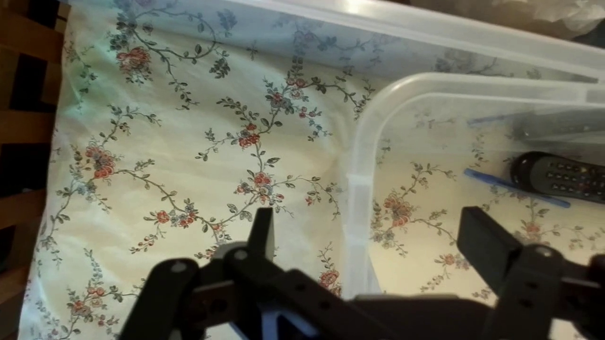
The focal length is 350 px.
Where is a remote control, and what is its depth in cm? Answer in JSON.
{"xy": [563, 175], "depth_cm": 39.5}
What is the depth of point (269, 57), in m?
0.388
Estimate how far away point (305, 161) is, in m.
0.409
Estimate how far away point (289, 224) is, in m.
0.419
